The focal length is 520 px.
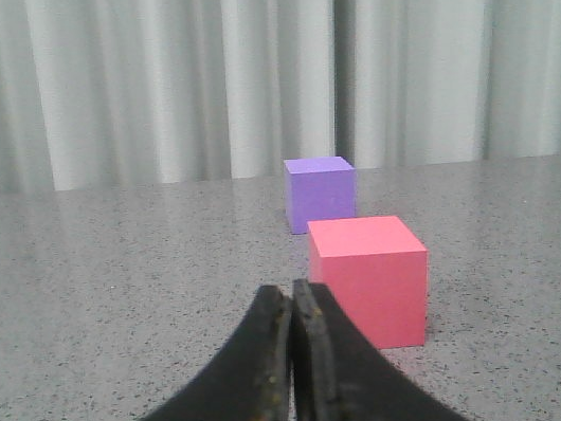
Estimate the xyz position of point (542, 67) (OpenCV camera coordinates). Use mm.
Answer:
(368, -202, 726)

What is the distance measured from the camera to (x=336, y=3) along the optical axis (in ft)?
2.27

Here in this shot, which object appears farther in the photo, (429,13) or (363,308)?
(429,13)

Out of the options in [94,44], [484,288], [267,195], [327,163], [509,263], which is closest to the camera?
[484,288]

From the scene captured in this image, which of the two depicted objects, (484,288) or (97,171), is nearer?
(484,288)

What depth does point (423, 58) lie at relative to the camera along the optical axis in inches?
28.51

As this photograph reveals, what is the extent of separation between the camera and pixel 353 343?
0.09m

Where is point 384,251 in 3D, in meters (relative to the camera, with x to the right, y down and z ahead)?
(0.058, 0.023, 0.287)

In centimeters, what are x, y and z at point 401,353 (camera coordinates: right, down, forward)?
(7.0, 8.2, 29.9)

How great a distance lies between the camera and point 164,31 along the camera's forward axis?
0.65 m

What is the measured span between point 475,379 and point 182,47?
54.7cm

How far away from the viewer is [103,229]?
537mm

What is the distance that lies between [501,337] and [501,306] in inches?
1.59

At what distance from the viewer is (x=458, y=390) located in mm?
267

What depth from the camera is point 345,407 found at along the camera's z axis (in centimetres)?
6.9

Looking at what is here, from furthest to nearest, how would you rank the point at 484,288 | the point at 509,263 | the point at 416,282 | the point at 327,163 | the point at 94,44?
the point at 94,44, the point at 327,163, the point at 509,263, the point at 484,288, the point at 416,282

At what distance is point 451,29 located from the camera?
700mm

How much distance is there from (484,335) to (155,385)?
0.634 feet

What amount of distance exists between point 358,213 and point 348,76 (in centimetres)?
25.3

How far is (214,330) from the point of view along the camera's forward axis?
13.14 inches

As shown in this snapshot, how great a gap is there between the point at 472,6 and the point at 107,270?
1.860 ft

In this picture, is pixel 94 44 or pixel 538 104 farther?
pixel 538 104

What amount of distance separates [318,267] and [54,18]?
52.0 centimetres
